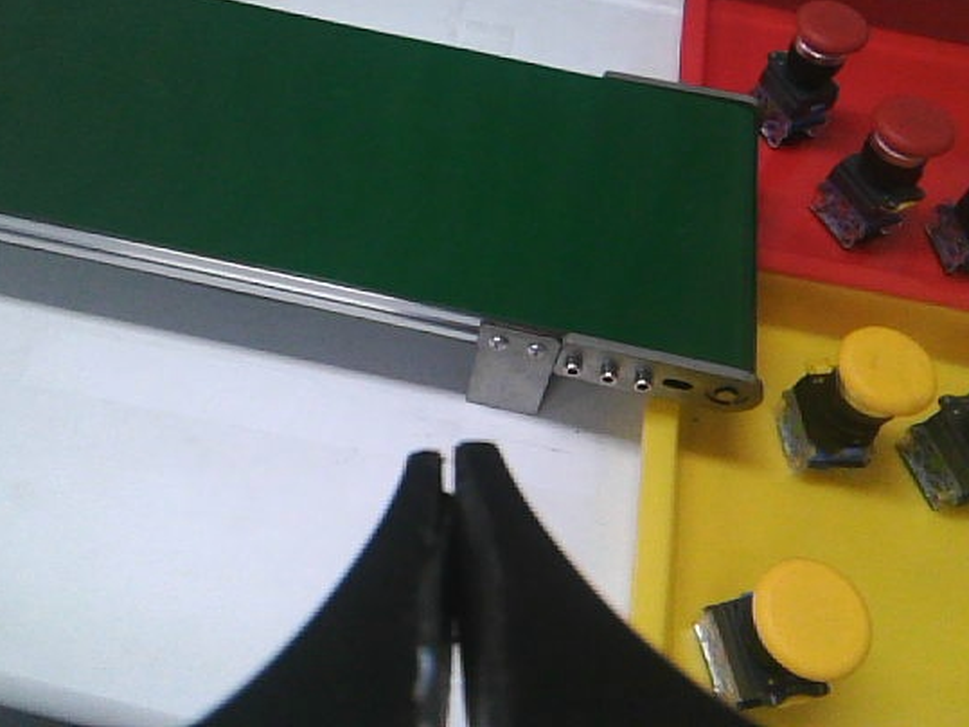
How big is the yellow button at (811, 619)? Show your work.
Real size ≈ 3.7 cm
Edges: (773, 657), (850, 581)
Apparent size = √((850 − 773)² + (657 − 581)²) = 108 px
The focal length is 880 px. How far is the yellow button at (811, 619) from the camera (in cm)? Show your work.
Distance = focal length × real size ÷ apparent size = 880 × 3.7 ÷ 108 = 30.1 cm
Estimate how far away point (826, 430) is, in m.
0.373
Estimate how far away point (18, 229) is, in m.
0.366
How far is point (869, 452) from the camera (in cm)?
37.6
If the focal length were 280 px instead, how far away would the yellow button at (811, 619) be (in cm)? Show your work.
Distance = focal length × real size ÷ apparent size = 280 × 3.7 ÷ 108 = 9.6 cm
